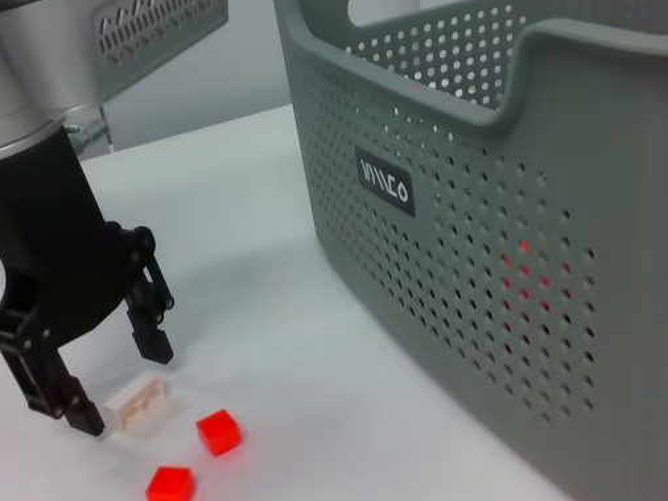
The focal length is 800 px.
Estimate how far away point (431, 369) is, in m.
0.400
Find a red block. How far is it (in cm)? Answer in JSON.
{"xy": [221, 434], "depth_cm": 37.7}
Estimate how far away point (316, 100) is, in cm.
43.6
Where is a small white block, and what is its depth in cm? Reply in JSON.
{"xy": [144, 392], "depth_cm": 42.4}
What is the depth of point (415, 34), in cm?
55.2
